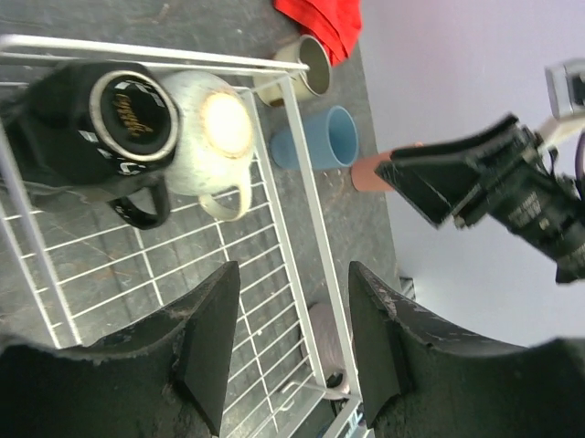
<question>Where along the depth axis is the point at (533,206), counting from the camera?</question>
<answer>29.5 cm</answer>
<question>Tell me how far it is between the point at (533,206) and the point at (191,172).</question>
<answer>27.6 cm</answer>
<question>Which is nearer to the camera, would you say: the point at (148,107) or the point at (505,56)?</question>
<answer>the point at (148,107)</answer>
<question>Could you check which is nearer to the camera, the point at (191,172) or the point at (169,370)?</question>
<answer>the point at (169,370)</answer>
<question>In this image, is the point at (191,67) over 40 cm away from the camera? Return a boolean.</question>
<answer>false</answer>
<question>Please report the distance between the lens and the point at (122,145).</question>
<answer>17.5 cm</answer>
